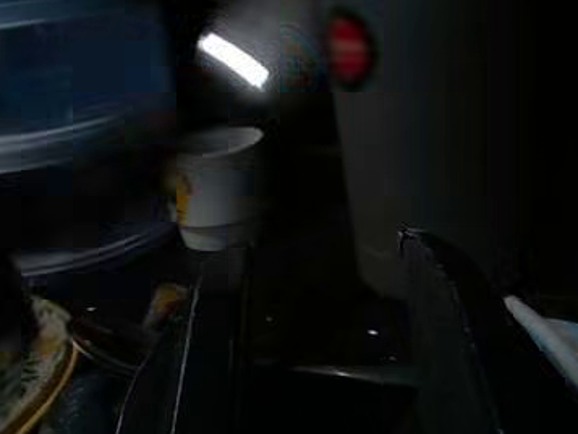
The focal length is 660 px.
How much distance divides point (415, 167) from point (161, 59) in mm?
260

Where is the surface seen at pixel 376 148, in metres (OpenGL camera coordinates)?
(0.048, 0.039, -0.361)

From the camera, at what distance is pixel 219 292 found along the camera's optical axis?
3.51 inches

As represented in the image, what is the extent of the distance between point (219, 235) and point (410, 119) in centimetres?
19.0

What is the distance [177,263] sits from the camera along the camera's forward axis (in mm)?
482

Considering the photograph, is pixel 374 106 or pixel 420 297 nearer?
pixel 420 297

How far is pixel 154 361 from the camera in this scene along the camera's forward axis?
8.0 cm

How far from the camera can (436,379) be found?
88 mm

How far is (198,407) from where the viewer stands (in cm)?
7.1

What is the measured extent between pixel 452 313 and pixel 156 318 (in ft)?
1.05

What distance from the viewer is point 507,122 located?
344 mm

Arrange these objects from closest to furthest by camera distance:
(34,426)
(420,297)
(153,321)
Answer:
(420,297) → (34,426) → (153,321)

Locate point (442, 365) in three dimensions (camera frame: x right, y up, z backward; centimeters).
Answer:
(2.0, -1.9, -8.6)

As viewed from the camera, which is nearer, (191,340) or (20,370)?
(191,340)

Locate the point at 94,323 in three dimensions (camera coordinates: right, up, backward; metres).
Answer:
(-0.105, -0.056, -0.355)

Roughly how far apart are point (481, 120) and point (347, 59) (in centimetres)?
7.8

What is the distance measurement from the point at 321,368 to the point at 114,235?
0.23 m

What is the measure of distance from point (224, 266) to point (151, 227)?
42.1 centimetres

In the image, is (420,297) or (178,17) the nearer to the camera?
(420,297)

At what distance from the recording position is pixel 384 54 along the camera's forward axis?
1.087 ft

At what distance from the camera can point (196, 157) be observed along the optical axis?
0.46 m

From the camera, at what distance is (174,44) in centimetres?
53.3

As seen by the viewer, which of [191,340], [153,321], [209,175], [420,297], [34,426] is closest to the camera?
[191,340]
